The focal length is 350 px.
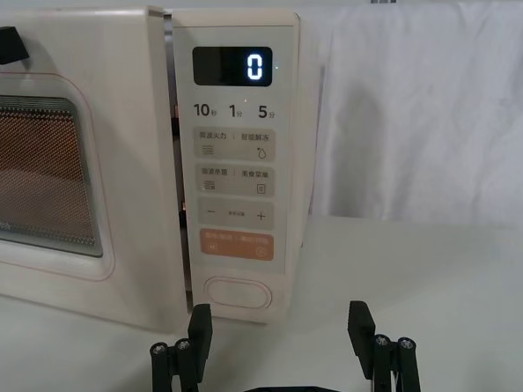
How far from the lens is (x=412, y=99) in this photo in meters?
0.528

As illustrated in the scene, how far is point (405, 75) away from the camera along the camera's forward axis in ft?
1.697

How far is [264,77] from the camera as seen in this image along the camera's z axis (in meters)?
0.222

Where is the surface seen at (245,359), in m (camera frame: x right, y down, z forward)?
(-0.013, 0.132, 0.278)

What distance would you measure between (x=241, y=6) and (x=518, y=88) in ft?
1.641

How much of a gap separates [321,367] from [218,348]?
0.279 ft

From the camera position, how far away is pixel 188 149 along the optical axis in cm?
25.0

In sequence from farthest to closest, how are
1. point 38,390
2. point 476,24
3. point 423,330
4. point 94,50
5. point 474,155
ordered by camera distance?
point 474,155 → point 476,24 → point 423,330 → point 38,390 → point 94,50

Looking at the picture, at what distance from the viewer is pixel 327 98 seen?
0.551 metres

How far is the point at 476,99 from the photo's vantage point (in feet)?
1.673

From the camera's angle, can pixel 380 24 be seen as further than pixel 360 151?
No

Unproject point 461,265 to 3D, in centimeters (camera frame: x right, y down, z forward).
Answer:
(23.8, 8.3, 40.8)

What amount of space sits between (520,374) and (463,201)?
0.349 meters

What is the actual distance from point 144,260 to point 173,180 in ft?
0.232

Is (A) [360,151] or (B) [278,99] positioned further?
(A) [360,151]

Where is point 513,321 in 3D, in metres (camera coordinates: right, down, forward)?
(0.237, 0.118, 0.322)

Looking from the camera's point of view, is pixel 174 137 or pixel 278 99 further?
pixel 174 137

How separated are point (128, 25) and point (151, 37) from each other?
0.043 ft

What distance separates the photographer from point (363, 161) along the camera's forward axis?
57.6cm

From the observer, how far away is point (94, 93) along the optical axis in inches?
8.79

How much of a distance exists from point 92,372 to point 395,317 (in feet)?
0.867

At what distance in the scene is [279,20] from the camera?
211 mm

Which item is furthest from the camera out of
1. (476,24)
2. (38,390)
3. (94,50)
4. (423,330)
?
(476,24)
